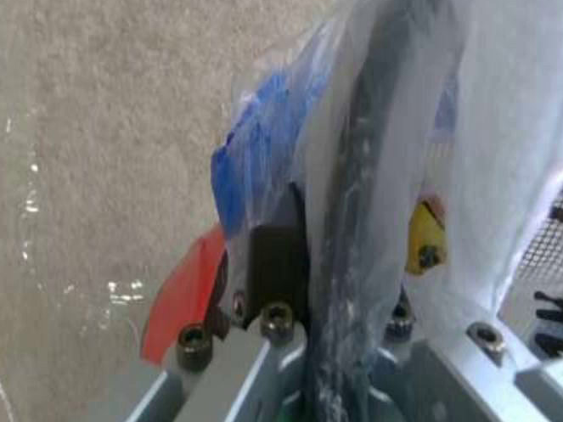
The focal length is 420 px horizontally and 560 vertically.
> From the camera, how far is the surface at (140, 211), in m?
0.420 m
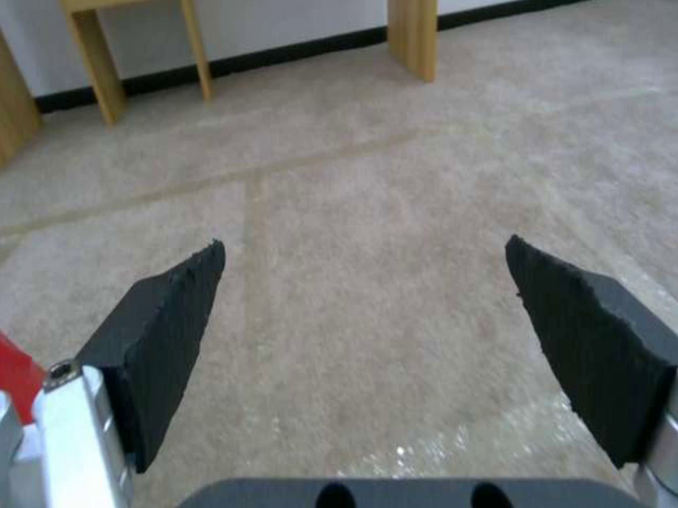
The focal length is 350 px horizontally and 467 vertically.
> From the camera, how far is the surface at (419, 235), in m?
0.624 m
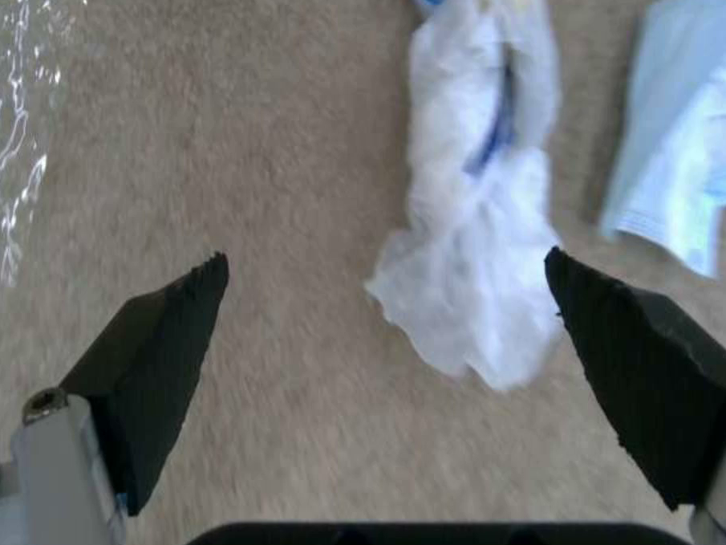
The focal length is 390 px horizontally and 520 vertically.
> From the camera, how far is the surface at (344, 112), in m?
0.177 m
